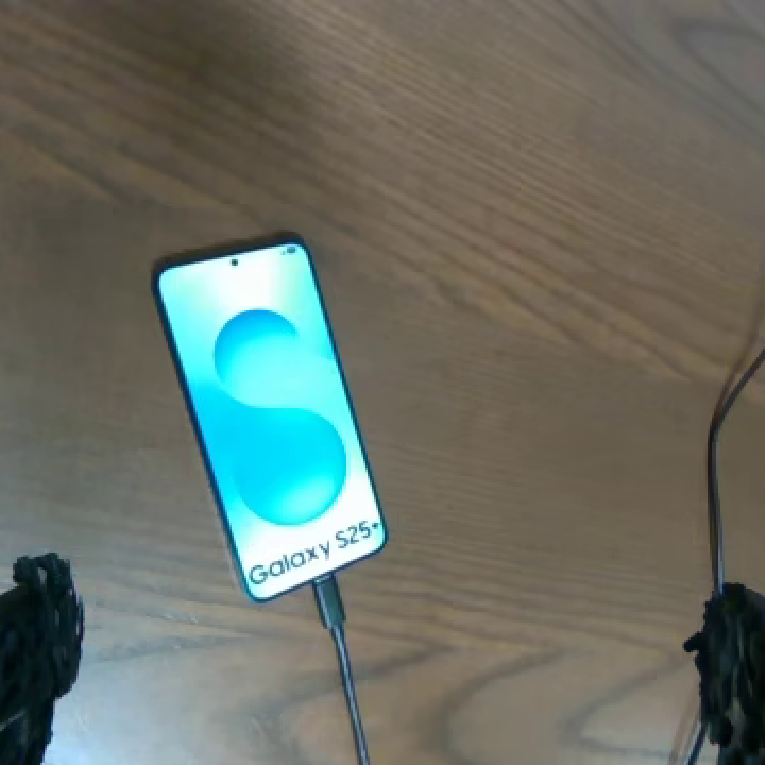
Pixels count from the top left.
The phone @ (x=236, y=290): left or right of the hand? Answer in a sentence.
With respect to the fingers, the phone @ (x=236, y=290) is located on the left.

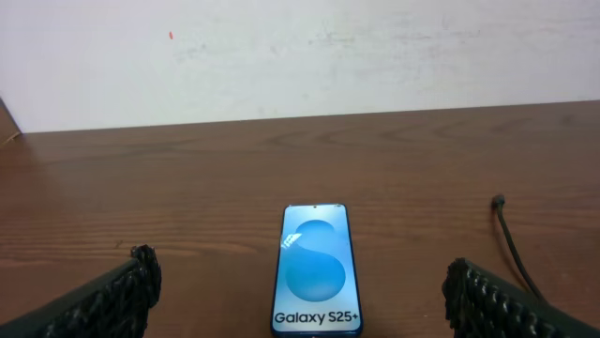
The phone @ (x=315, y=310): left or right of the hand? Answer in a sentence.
With respect to the fingers, the phone @ (x=315, y=310) is located on the right.

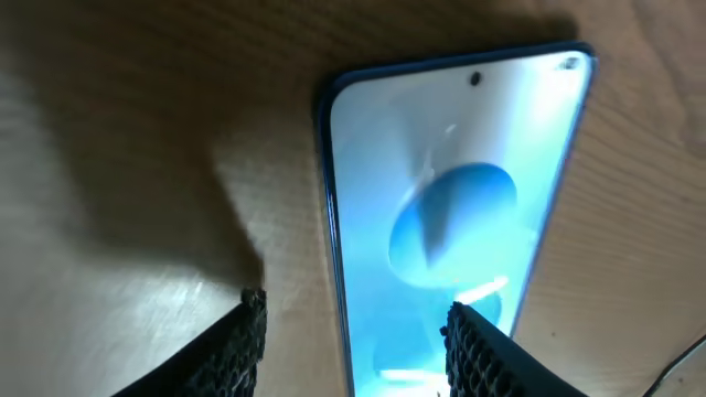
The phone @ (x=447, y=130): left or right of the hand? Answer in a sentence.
With respect to the fingers, the phone @ (x=447, y=130) is located on the right.

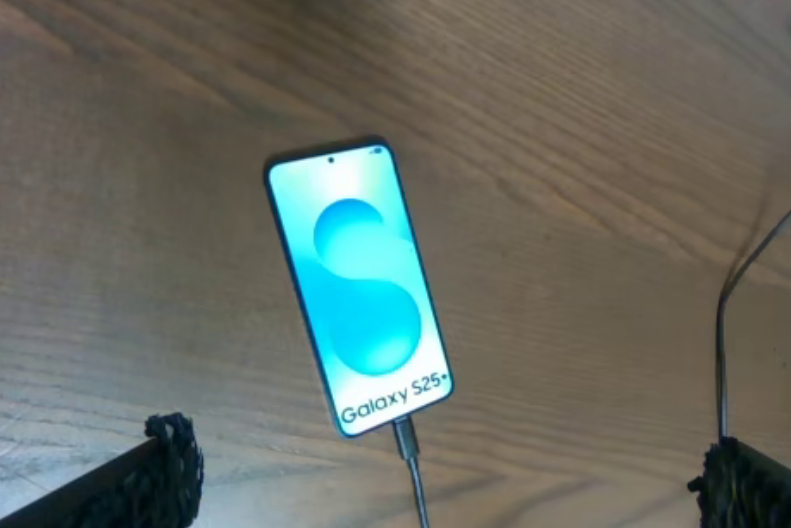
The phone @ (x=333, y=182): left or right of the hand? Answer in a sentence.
With respect to the fingers, the phone @ (x=333, y=182) is located on the left.

